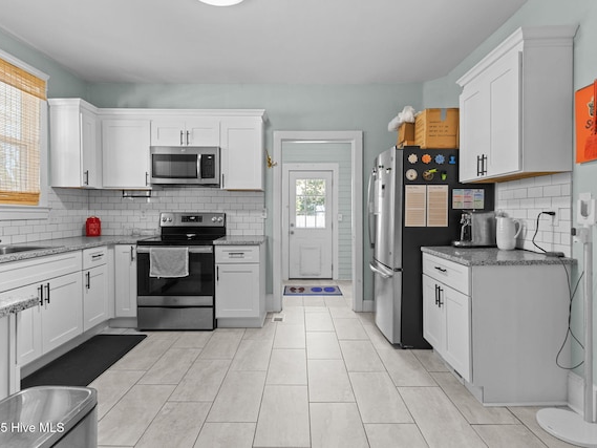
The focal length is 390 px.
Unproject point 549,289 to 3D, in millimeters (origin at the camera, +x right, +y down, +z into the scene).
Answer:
(1496, 388, 2290)

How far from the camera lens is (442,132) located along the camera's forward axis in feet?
10.6

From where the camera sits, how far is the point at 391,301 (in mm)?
3330

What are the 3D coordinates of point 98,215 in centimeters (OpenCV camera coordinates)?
(-225, -9, 440)

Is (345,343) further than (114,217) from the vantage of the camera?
No

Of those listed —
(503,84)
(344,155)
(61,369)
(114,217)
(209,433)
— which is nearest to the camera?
(209,433)

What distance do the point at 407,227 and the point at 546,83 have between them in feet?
4.59

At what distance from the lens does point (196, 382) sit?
2646mm

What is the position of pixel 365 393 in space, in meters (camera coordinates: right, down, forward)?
(0.43, 1.08, 2.46)

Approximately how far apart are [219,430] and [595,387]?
2.08m

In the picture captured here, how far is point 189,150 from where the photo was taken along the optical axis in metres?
3.98

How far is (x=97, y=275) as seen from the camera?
3.55 meters

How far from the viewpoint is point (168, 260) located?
3.71m

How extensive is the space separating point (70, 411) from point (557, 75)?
2.83 m

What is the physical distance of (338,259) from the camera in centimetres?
664

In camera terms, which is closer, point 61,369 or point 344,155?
point 61,369

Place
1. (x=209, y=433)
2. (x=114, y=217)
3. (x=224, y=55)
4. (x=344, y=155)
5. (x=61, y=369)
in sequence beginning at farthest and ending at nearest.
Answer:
(x=344, y=155), (x=114, y=217), (x=224, y=55), (x=61, y=369), (x=209, y=433)

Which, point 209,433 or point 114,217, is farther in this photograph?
point 114,217

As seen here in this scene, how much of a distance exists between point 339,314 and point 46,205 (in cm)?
315

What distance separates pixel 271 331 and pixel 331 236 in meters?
3.13

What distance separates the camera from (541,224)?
2579 mm

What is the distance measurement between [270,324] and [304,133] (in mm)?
2127

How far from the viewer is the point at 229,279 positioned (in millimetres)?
3794
